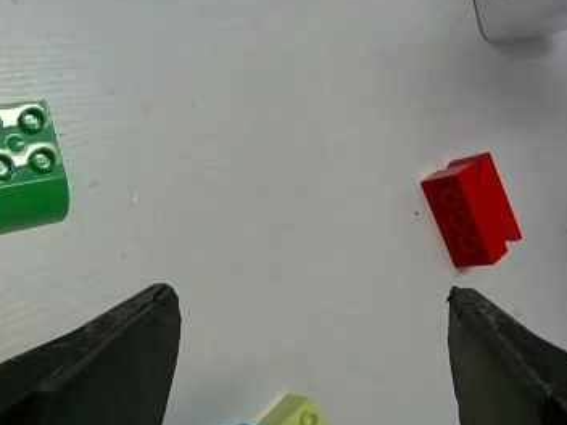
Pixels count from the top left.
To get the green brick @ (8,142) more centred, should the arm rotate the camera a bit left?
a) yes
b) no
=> a) yes
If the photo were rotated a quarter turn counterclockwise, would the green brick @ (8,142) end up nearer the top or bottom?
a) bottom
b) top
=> a) bottom
